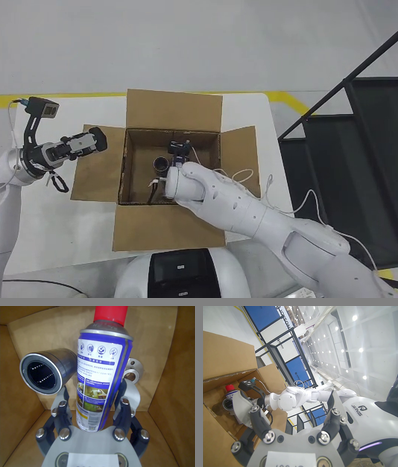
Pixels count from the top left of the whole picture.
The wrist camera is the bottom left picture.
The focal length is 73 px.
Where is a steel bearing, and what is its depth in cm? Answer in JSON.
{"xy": [44, 372], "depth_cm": 9.4}
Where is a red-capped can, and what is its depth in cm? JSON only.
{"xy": [99, 367], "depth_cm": 7.1}
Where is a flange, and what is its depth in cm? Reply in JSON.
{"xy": [134, 370], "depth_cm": 11.8}
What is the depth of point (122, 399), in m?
0.083
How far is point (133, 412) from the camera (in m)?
0.075
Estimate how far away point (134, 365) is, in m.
0.119
